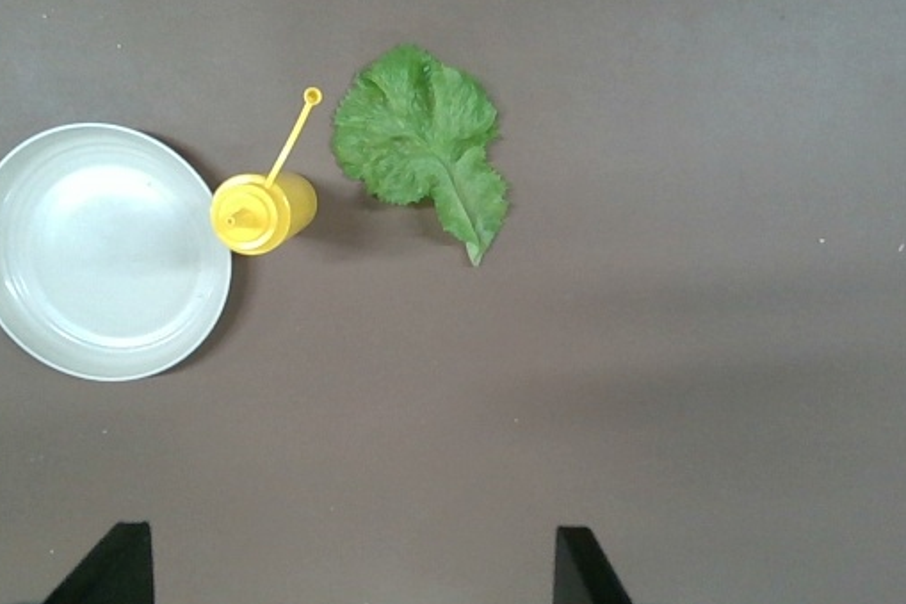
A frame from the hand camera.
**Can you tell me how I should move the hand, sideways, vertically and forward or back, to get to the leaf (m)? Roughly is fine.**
Right by 0.02 metres; up by 0.15 metres; forward by 0.37 metres.

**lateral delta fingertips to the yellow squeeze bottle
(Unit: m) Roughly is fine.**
Left by 0.07 metres.

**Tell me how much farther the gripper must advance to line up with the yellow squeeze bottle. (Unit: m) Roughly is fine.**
0.24 metres.

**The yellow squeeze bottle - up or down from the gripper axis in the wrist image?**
Up.

